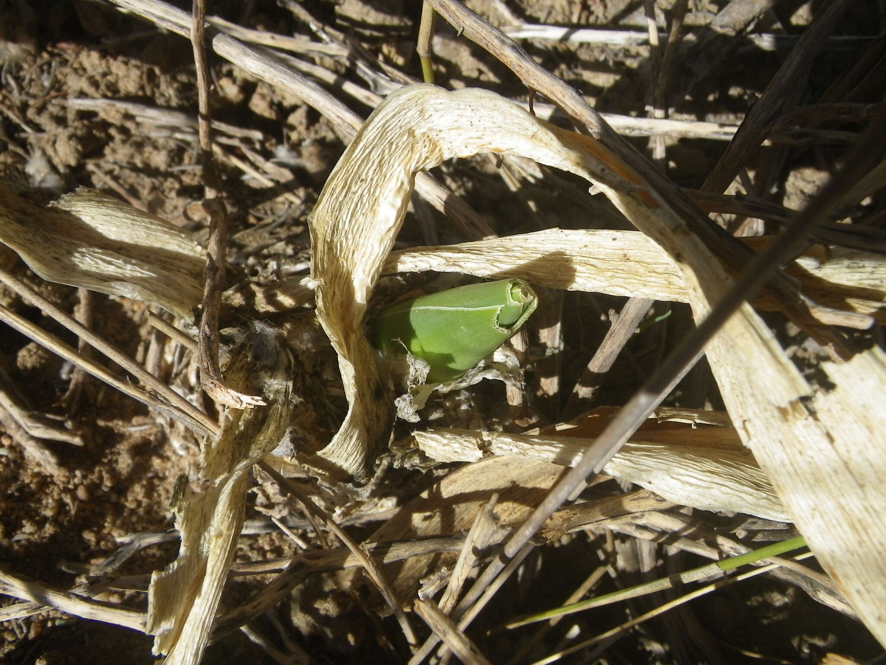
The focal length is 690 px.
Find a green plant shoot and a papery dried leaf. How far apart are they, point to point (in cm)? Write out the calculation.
Green plant shoot: at (455, 325), depth ≈ 15.9 cm
Papery dried leaf: at (639, 464), depth ≈ 15.4 cm
Gap across the image ≈ 5.2 cm
Depth gap = 15.9 - 15.4 = 0.5 cm
Distance = sqrt(gap across the image^2 + depth gap^2) = sqrt(5.2^2 + 0.5^2) = 5.2 cm
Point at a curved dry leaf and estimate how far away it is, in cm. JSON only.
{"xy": [382, 212], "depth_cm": 16.2}
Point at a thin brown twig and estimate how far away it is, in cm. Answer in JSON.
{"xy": [351, 545], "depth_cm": 17.2}
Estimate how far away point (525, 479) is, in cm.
18.5
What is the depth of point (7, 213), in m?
0.157
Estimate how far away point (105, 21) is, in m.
0.213
